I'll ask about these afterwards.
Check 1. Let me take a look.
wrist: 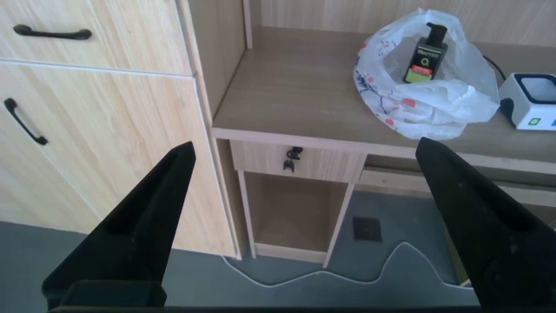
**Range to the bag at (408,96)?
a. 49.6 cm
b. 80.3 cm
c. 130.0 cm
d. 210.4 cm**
a. 49.6 cm

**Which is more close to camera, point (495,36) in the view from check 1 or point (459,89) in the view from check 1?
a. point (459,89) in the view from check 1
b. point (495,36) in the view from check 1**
a. point (459,89) in the view from check 1

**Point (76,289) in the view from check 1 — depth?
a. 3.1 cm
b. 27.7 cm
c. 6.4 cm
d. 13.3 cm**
c. 6.4 cm

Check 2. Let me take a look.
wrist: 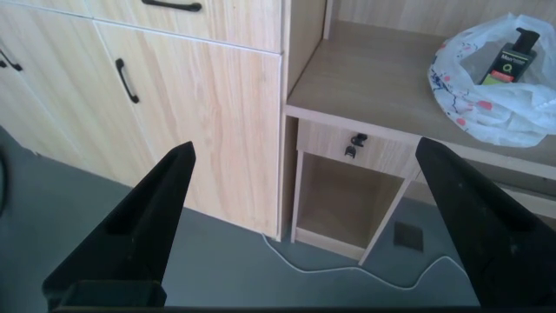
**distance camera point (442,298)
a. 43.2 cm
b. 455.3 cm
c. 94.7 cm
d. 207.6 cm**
c. 94.7 cm

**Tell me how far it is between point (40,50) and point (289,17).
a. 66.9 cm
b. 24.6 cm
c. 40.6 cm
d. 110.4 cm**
a. 66.9 cm

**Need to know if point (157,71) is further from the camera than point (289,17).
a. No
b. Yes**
b. Yes

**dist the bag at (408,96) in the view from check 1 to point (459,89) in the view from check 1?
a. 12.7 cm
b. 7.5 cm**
b. 7.5 cm

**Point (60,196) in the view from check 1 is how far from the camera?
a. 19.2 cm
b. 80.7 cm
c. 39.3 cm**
b. 80.7 cm

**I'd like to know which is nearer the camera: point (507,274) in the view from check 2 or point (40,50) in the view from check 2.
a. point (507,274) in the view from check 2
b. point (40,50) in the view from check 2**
a. point (507,274) in the view from check 2

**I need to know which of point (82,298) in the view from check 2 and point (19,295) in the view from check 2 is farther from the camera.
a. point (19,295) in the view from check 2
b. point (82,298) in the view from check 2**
a. point (19,295) in the view from check 2

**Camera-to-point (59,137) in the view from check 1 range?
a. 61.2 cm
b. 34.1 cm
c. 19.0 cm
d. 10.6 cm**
a. 61.2 cm

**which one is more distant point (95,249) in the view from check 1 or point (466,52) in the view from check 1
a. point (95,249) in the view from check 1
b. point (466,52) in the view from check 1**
b. point (466,52) in the view from check 1

